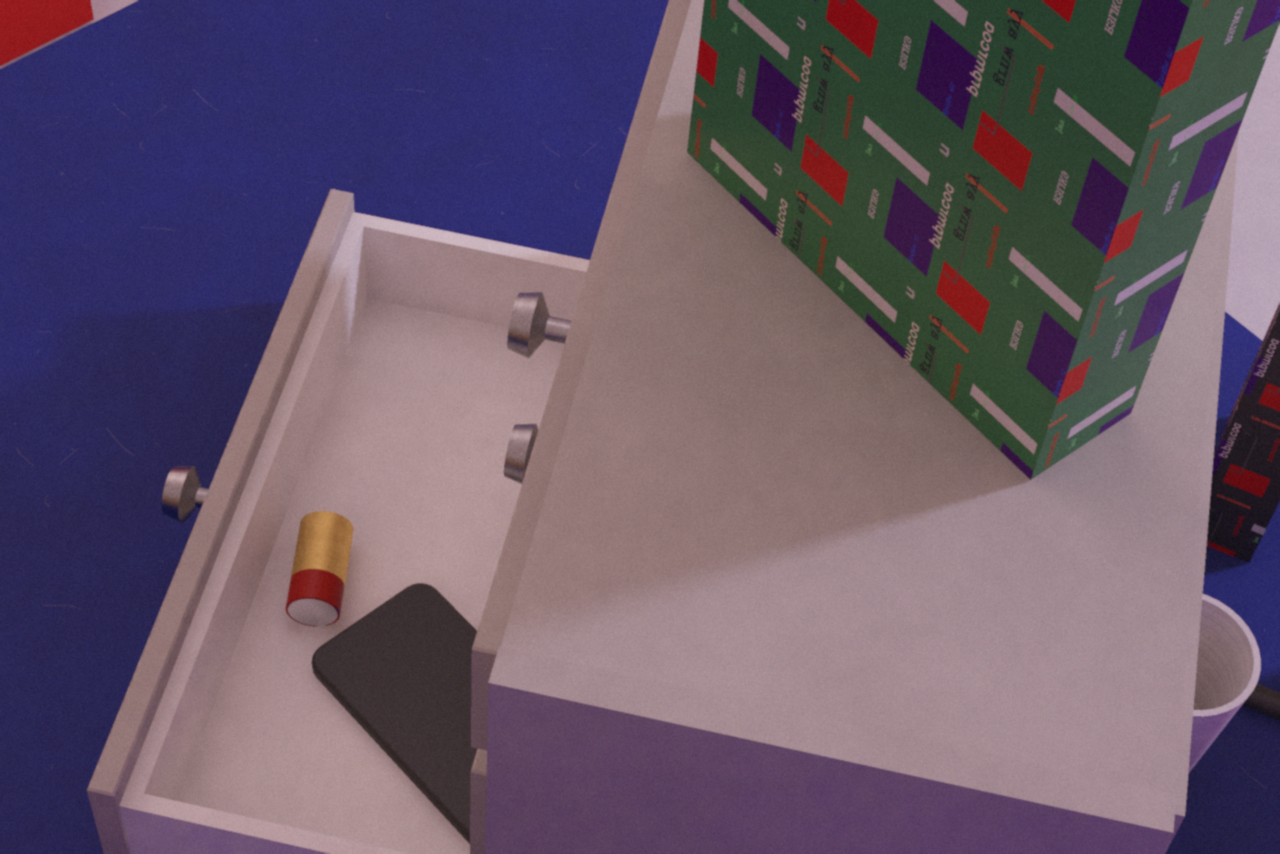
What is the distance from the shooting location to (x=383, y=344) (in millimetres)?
1220

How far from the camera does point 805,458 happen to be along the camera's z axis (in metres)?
0.860

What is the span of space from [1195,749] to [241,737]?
435 millimetres

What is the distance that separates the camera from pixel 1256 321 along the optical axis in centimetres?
236.0

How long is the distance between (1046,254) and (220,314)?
1.929ft

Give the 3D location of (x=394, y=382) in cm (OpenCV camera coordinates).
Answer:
(-12.7, -2.3, 120.5)

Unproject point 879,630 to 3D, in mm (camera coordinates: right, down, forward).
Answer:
(84, 71, 817)

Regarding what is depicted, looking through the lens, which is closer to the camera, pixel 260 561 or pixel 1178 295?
pixel 1178 295

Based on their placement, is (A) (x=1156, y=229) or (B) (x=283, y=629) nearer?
(A) (x=1156, y=229)

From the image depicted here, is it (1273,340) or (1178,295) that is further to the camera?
(1273,340)

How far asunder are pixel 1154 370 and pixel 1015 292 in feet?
0.367

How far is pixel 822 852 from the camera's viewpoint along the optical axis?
838mm

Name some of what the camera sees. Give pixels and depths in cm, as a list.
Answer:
- battery (319, 569): 110.3 cm

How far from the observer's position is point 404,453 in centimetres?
117.9

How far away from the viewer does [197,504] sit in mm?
1109

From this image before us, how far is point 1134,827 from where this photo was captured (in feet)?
2.552

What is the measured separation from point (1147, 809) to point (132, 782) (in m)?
0.443

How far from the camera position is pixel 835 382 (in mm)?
882
